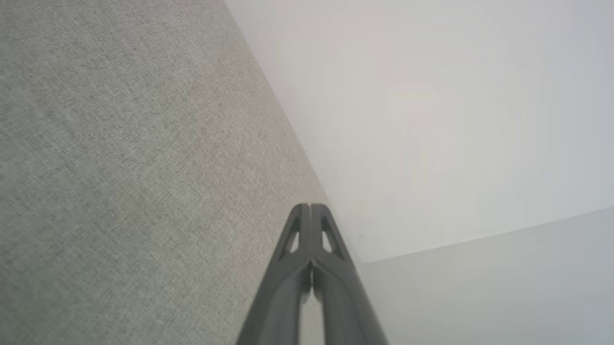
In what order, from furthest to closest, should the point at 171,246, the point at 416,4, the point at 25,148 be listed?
the point at 416,4
the point at 171,246
the point at 25,148

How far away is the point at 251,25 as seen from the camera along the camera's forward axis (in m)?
0.59

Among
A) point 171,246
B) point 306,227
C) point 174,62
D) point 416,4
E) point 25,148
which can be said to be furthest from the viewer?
point 416,4

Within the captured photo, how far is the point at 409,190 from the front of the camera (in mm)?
733

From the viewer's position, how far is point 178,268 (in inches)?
7.14

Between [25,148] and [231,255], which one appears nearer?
[25,148]

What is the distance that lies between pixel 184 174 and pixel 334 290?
6.40 inches

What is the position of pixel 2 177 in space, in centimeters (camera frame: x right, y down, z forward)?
(-12.4, 0.2, 12.2)

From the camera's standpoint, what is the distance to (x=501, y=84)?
1.852 feet

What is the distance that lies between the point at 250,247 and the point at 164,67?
0.491ft

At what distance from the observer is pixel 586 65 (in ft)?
1.61

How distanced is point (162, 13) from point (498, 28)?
1.757 feet

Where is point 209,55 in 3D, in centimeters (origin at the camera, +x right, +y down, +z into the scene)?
(-9.1, -11.0, 28.3)

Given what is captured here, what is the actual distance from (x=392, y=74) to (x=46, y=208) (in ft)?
1.90

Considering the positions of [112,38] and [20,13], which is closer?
[20,13]

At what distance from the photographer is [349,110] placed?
65.0cm

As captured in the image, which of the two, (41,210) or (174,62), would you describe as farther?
(174,62)

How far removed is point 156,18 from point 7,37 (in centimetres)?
11.6

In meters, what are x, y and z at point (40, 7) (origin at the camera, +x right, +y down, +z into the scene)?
(-0.140, -0.086, 0.153)

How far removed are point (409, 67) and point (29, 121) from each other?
1.900ft

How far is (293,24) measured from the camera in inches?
22.68

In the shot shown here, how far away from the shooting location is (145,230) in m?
0.17

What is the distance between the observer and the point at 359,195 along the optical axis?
765mm
